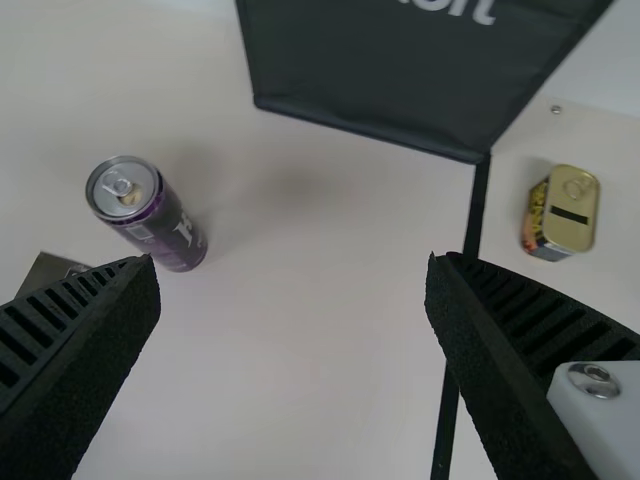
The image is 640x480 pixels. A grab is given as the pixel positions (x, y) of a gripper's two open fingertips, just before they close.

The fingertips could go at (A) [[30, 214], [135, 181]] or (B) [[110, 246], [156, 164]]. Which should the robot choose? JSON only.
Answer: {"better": "B", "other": "finger_hits_object"}

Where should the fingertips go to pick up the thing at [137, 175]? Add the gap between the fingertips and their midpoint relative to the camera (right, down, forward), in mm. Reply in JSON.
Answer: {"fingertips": [[98, 236], [177, 175]], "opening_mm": 78, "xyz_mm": [-148, -28, 319]}

